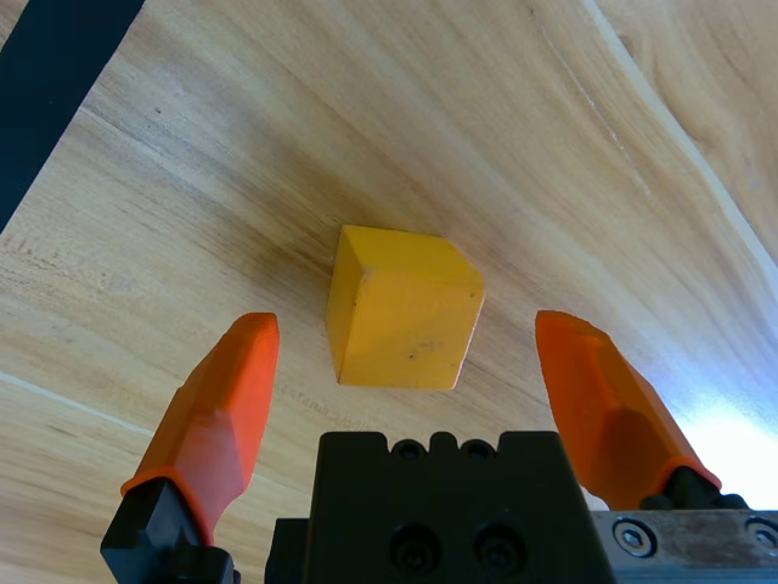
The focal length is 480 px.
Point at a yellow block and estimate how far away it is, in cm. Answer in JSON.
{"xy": [406, 295], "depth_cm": 13.4}
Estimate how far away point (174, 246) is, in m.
0.155
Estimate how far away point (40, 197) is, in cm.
14.0
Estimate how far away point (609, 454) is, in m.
0.107
